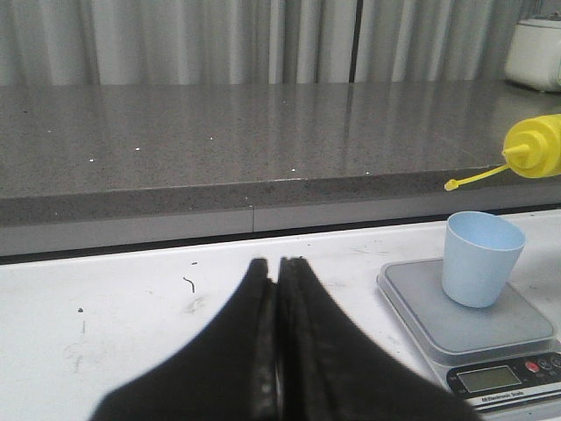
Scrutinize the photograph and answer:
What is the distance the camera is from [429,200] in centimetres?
69.0

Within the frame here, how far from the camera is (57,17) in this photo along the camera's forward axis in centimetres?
100.3

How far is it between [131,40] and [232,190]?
674 mm

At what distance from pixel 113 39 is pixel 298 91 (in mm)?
467

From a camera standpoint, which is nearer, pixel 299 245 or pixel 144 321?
pixel 144 321

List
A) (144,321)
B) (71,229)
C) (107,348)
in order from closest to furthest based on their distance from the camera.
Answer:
(107,348) → (144,321) → (71,229)

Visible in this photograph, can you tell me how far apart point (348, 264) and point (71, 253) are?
38.0 cm

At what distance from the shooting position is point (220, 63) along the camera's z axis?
1150mm

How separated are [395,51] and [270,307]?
1.244m

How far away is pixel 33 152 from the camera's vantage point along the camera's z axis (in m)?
0.675

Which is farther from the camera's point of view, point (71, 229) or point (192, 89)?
point (192, 89)

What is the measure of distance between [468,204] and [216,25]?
2.483 ft

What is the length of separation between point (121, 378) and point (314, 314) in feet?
1.295

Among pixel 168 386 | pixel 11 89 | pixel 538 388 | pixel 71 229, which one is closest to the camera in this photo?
pixel 168 386

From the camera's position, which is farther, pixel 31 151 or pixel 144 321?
pixel 31 151

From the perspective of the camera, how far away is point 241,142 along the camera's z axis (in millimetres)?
744

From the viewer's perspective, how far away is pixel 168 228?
23.94 inches

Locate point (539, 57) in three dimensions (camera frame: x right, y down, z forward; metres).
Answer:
(0.673, -0.348, 1.129)

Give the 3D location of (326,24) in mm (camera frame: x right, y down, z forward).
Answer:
(121, -445, 1158)

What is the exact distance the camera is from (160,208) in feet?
1.931

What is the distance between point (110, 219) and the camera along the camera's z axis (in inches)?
22.87

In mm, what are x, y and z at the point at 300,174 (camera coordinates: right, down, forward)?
(28, -24, 629)

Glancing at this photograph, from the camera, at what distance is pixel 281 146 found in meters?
0.736
